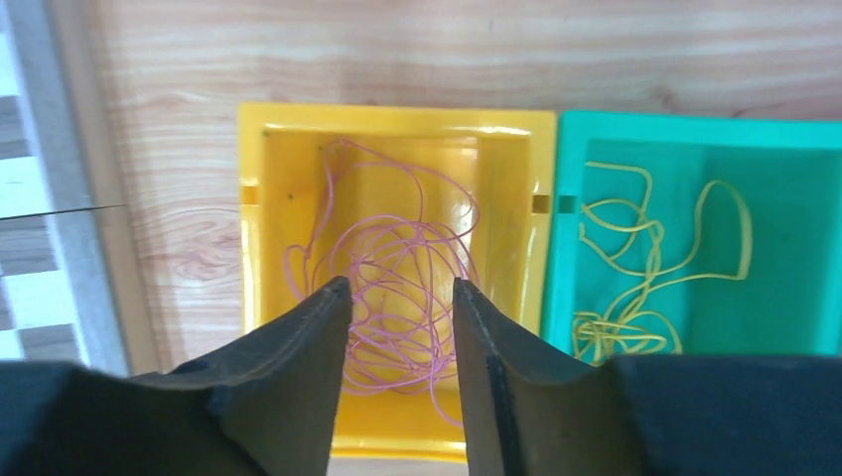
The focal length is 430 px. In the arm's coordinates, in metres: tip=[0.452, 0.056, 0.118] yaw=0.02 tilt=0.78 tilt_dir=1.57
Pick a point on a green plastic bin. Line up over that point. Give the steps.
Green plastic bin: at (772, 312)
Going straight down, the gripper lands at: (405, 252)
Error right in the picture ≈ 0.166 m
Error up in the picture ≈ -0.022 m
Picture right, in the arm's axes = (cos(yaw), sin(yaw)) = (cos(0.02), sin(0.02)) = (1.000, 0.020)
Picture up, in the arm's axes = (-sin(yaw), cos(yaw)) = (-0.020, 1.000)
Move = error right * picture right + error up * picture up = 0.166 * (1.000, 0.020) + (-0.022) * (-0.020, 1.000) = (0.166, -0.019) m
New position = tip + move = (0.452, 0.056) + (0.166, -0.019) = (0.618, 0.037) m
Length of the move = sqrt(0.166^2 + (-0.019)^2) = 0.167 m
Already lined up (within 0.02 m)? 0.167 >= 0.02, so no
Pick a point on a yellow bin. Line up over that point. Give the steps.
Yellow bin: at (401, 418)
Going straight down, the gripper lands at: (405, 252)
Error right in the picture ≈ -0.003 m
Error up in the picture ≈ -0.087 m
Picture right, in the arm's axes = (cos(yaw), sin(yaw)) = (cos(0.02), sin(0.02)) = (1.000, 0.020)
Picture up, in the arm's axes = (-sin(yaw), cos(yaw)) = (-0.020, 1.000)
Move = error right * picture right + error up * picture up = -0.003 * (1.000, 0.020) + (-0.087) * (-0.020, 1.000) = (-0.001, -0.087) m
New position = tip + move = (0.452, 0.056) + (-0.001, -0.087) = (0.451, -0.031) m
Length of the move = sqrt((-0.001)^2 + (-0.087)^2) = 0.087 m
Already lined up (within 0.02 m)? 0.087 >= 0.02, so no
